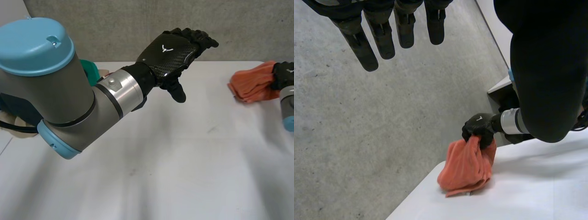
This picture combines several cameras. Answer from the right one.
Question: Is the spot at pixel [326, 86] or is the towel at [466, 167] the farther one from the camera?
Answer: That's the spot at pixel [326, 86].

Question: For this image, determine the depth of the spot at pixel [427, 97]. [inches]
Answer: Looks like 40.7 inches.

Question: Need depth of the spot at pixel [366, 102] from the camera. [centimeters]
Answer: That's 73.6 centimeters.

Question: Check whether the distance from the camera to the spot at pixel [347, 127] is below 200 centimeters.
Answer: Yes.

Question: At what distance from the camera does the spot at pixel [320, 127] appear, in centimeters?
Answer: It's about 58.1 centimeters away.

